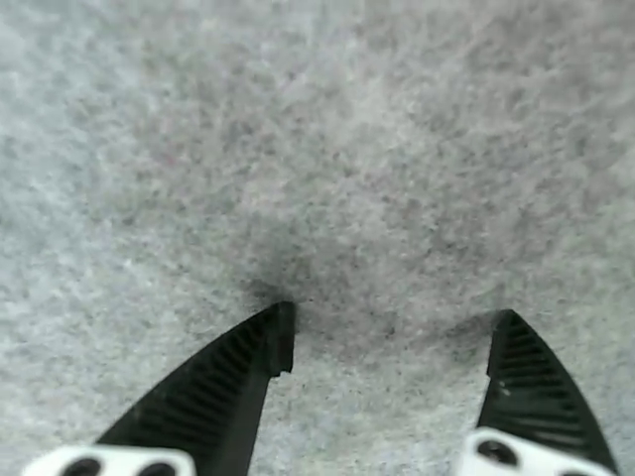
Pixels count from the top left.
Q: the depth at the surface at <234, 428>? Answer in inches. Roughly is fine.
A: 3
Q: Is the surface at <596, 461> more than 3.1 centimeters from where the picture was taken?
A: yep
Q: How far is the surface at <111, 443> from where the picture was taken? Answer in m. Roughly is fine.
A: 0.08
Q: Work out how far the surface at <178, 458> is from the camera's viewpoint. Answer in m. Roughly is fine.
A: 0.07
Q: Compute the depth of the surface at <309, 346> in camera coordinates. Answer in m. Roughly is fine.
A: 0.14
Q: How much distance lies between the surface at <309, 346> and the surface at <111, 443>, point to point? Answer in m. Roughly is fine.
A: 0.07
